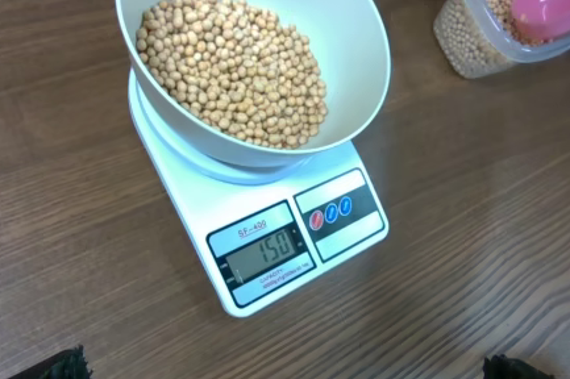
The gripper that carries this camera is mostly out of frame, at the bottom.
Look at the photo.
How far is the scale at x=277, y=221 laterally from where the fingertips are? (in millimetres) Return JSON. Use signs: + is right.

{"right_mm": -14}

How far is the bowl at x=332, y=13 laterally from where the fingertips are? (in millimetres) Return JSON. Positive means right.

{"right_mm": 25}

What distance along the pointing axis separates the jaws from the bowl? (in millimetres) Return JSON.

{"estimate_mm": 268}

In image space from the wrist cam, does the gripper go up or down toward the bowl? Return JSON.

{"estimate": "up"}

